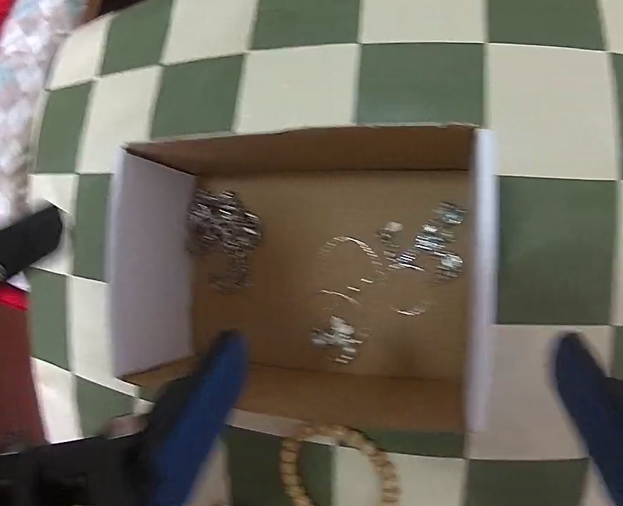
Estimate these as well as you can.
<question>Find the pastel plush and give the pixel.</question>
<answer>Not in the image</answer>
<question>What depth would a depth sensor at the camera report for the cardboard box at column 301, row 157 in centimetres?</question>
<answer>About 20.6 cm</answer>
